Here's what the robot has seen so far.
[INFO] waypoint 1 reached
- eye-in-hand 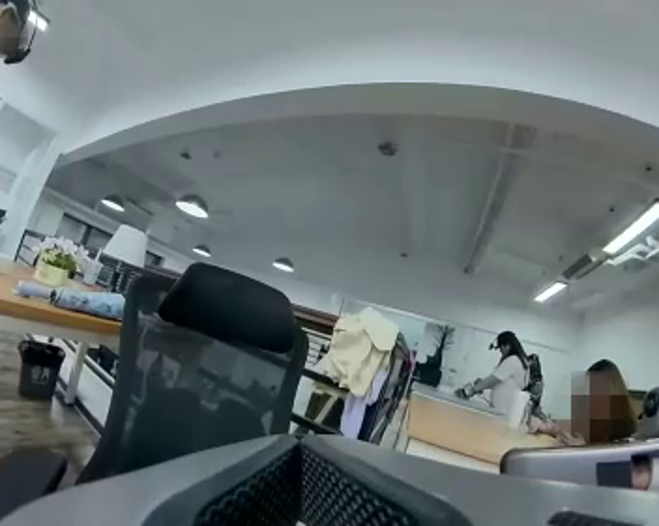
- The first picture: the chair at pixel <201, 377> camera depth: 1.9 ft
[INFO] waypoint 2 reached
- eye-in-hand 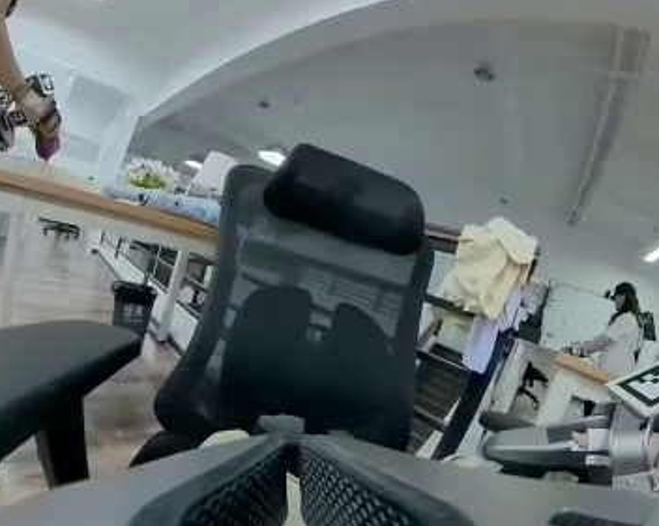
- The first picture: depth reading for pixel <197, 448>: 1.6 ft
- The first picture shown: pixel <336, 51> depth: 5.0 ft
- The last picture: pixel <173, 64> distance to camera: 9.8 ft
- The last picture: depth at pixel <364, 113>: 12.3 ft
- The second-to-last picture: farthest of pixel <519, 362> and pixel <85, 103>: pixel <85, 103>
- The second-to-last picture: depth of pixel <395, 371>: 3.2 ft
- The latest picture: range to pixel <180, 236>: 2.1 ft
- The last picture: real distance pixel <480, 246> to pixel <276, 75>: 12.6 ft
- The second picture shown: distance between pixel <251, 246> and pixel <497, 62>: 10.1 ft
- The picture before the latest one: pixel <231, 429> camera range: 1.8 ft
